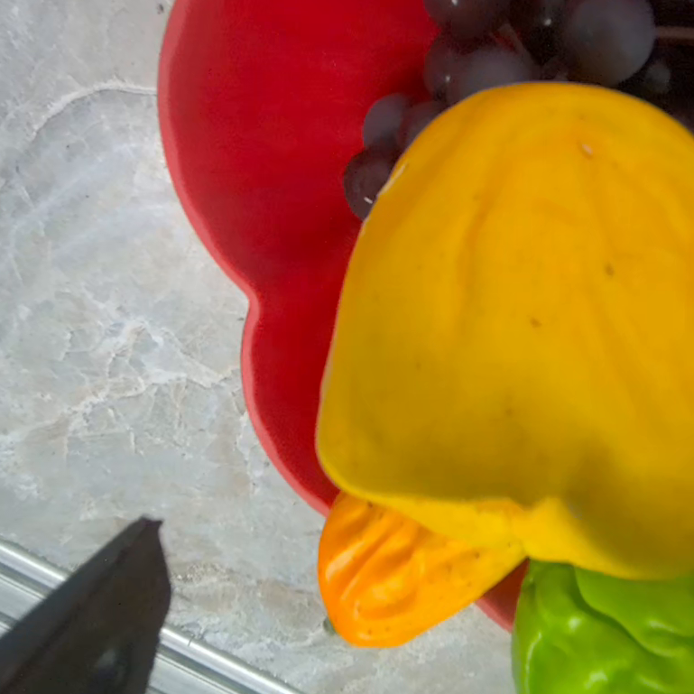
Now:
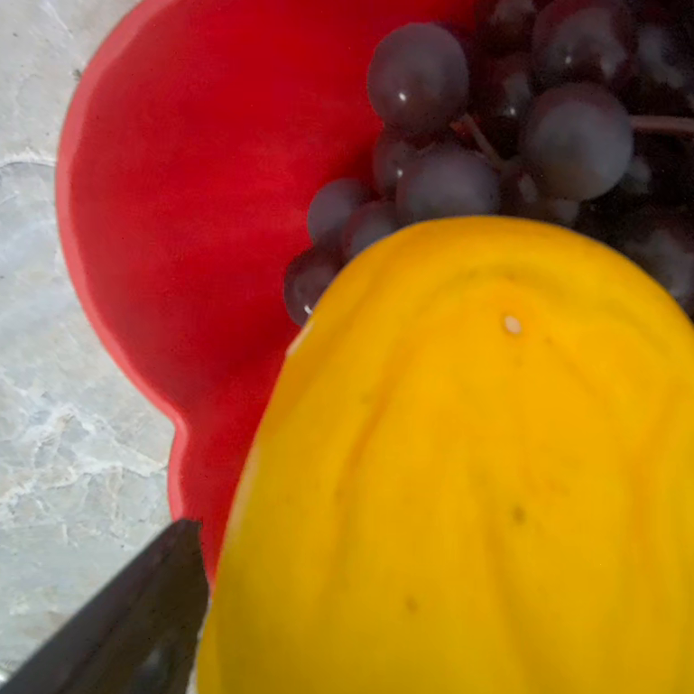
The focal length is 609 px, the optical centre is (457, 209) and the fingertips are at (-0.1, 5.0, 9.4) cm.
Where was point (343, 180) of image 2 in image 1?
[393, 95]
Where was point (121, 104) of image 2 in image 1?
[211, 11]
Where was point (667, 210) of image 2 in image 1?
[684, 104]
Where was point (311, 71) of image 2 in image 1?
out of view
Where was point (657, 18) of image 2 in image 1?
out of view
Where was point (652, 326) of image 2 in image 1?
[692, 161]
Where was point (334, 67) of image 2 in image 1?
out of view
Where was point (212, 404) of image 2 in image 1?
[281, 287]
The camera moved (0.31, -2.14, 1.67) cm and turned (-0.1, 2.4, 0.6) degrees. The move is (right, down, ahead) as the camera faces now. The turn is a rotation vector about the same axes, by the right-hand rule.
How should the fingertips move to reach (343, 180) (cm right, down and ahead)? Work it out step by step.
Match in image 1: (393, 95)
Lens distortion: small
With the camera's turn undone = (393, 95) rotated by (0.1, -2.4, -0.6) degrees = (366, 94)
Shift in y = 94 − 180 = -86 px
Pixels from centre = 94 − 209 = -115 px
Depth = (focal length × move down − pixels from centre × move ahead) ÷ shift = (609 × (-2.14) − (-115) × 1.67) ÷ (-86) = (-1303.26 − (-192.05)) ÷ (-86) = -1111.21 ÷ (-86) = 12.9 cm
Right of the camera = (x − centre x) × depth ÷ focal length = (343 − 457) × 12.9 ÷ 609 = -2.4 cm
Down from the camera = (y − centre y) × depth ÷ focal length = (180 − 209) × 12.9 ÷ 609 = -0.6 cm
From the fingertips = (right, down, depth) − fingertips = (-2.4, -0.6, 12.9) − (-0.1, 5.0, 9.4) = (-2.3, -5.6, 3.5) cm
Between the fingers? no
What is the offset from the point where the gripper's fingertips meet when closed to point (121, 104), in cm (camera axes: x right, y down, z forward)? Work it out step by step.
Match in image 1: (211, 11)
Lens distortion: small, but non-square pixels can throw off triangulation
Depth by eye ≈ 10.6 cm
Right of the camera = (x − centre x) × depth ÷ focal length = (121 − 457) × 10.6 ÷ 609 = -5.8 cm
Down from the camera = (y − centre y) × depth ÷ focal length = (104 − 209) × 10.6 ÷ 609 = -1.8 cm
From the fingertips = (right, down, depth) − fingertips = (-5.8, -1.8, 10.6) − (-0.1, 5.0, 9.4) = (-5.7, -6.8, 1.2) cm
Between the fingers? no
